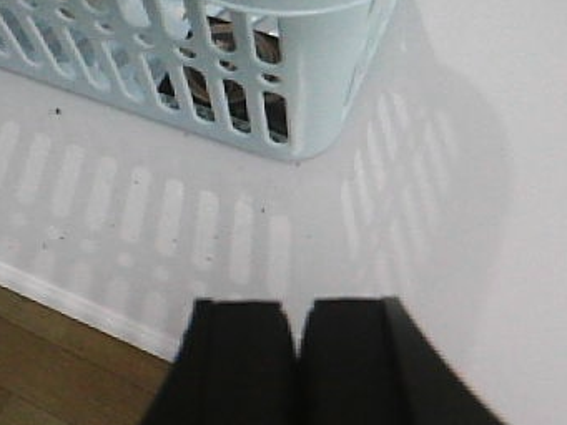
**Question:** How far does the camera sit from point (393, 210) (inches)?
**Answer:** roughly 16.3 inches

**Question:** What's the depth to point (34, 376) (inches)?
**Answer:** roughly 46.5 inches

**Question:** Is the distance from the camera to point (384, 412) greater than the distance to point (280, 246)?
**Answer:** no

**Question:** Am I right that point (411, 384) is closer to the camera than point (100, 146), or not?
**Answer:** yes

